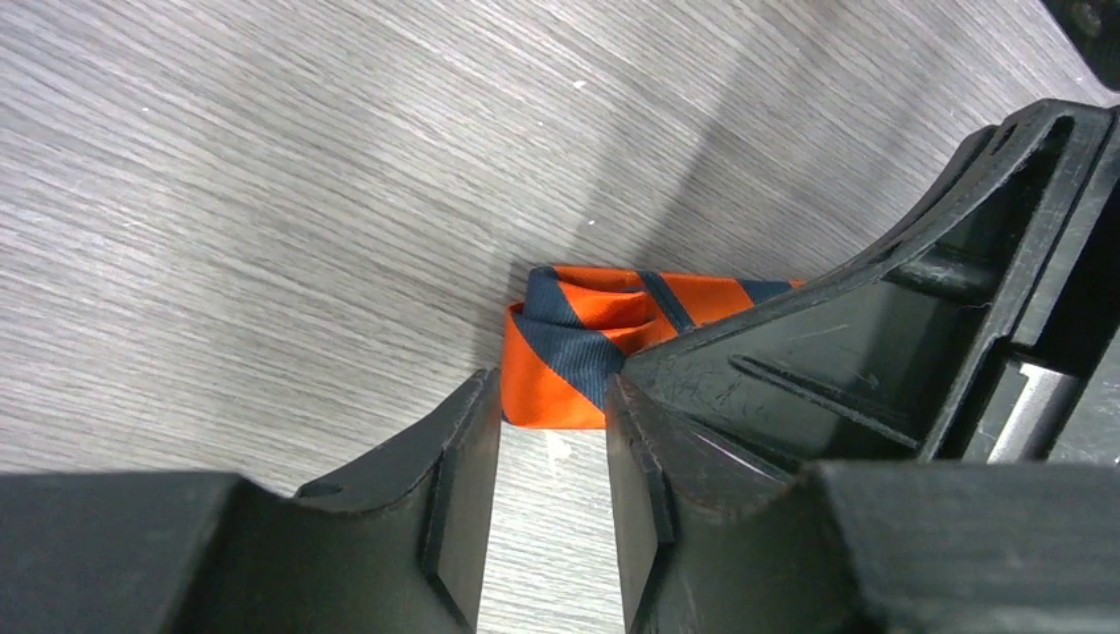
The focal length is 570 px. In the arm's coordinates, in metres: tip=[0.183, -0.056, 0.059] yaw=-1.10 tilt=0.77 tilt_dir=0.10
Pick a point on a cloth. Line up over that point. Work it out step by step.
Cloth: at (593, 316)
Where the gripper would land: (518, 361)
Gap right in the picture: about 0.025 m
Gap up in the picture: about 0.013 m
Picture right, in the arm's axes = (cos(yaw), sin(yaw)) = (cos(-1.10), sin(-1.10)) = (0.454, -0.891)
Picture up, in the arm's axes = (-sin(yaw), cos(yaw)) = (0.891, 0.454)
Move = gap right * picture right + gap up * picture up = 0.025 * (0.454, -0.891) + 0.013 * (0.891, 0.454) = (0.023, -0.016) m
New position = tip + move = (0.183, -0.056) + (0.023, -0.016) = (0.206, -0.072) m
Length of the move = sqrt(0.023^2 + (-0.016)^2) = 0.028 m
Lined up before the move (within 0.02 m)? 0.028 >= 0.02, so no
